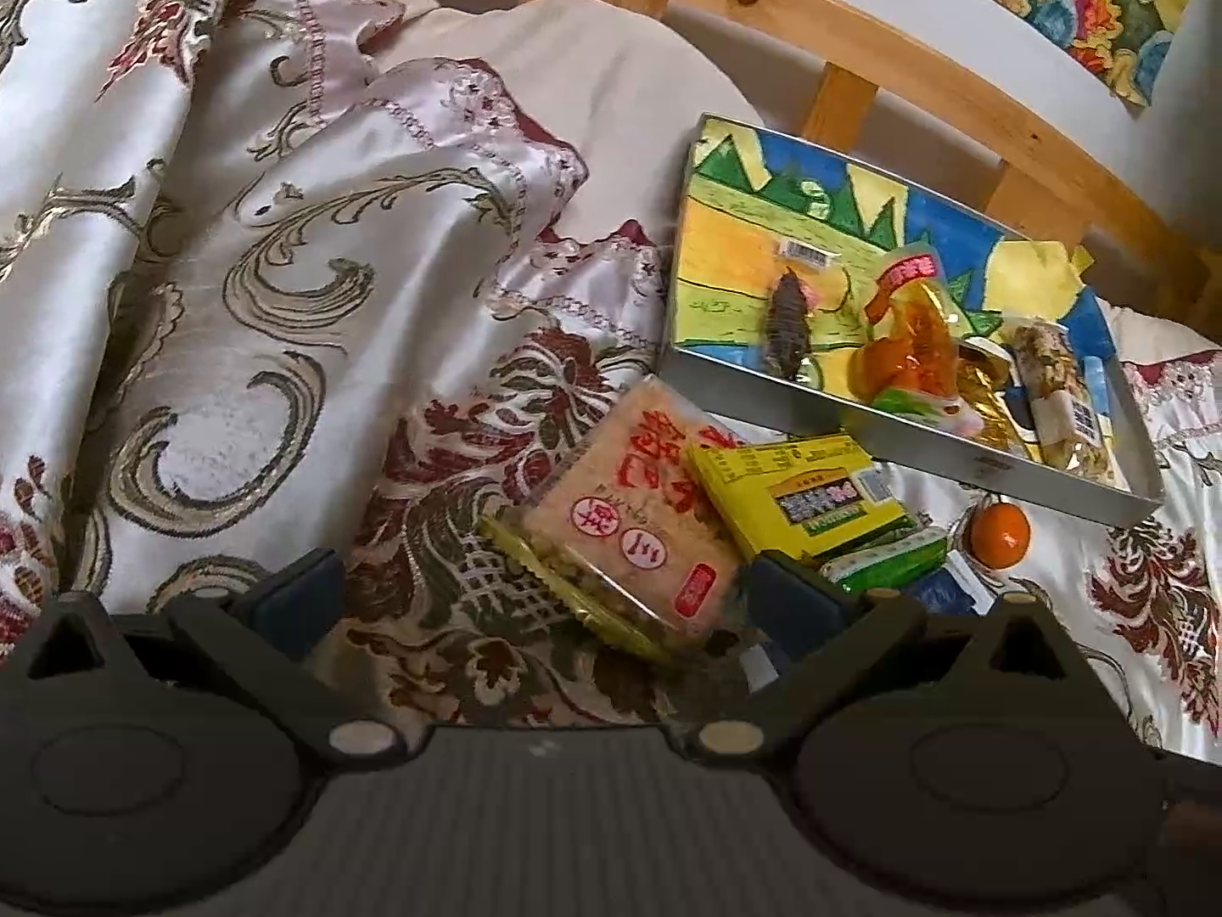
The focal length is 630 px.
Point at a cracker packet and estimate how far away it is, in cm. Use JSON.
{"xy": [620, 531], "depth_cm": 20.0}
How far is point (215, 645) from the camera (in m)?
0.074
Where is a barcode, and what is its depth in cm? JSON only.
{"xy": [799, 251], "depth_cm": 36.9}
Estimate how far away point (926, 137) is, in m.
0.444
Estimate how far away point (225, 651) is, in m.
0.073
